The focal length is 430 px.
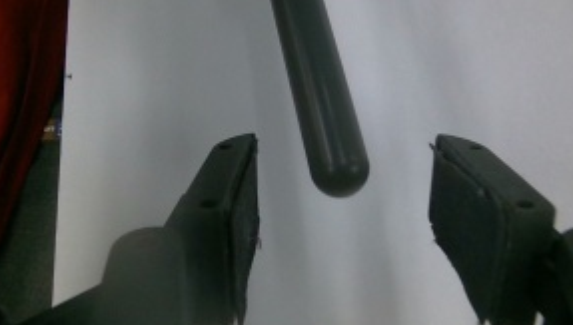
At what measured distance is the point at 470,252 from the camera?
0.261 feet

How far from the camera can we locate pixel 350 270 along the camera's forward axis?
0.527ft

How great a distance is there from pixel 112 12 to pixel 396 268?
154 millimetres

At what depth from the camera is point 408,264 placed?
0.518 feet

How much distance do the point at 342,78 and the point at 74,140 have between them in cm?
13.1

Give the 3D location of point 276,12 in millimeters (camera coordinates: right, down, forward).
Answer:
(-2, -35, 100)

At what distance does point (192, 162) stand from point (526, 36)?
0.137 m

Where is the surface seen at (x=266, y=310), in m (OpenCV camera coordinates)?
(-0.007, 0.055, 0.163)

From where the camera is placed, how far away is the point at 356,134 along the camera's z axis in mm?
88

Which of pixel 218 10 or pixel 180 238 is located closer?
pixel 180 238

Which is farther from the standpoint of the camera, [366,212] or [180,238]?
[366,212]

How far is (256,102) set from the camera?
0.561ft

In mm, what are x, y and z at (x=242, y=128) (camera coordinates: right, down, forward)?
(-17, -13, 171)

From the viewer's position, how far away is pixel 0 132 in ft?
0.733

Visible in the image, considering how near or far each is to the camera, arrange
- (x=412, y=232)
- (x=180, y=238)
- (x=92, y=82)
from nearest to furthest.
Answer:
(x=180, y=238), (x=412, y=232), (x=92, y=82)

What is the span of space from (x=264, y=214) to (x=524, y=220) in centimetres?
11.1

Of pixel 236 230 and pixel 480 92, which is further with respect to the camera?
pixel 480 92

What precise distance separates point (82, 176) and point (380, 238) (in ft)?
0.392

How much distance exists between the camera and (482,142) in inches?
6.20

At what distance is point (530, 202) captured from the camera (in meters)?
0.068

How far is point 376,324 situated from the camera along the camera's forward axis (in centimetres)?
15.8

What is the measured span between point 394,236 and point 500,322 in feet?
0.282

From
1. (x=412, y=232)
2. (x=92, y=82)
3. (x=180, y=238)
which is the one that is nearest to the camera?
(x=180, y=238)
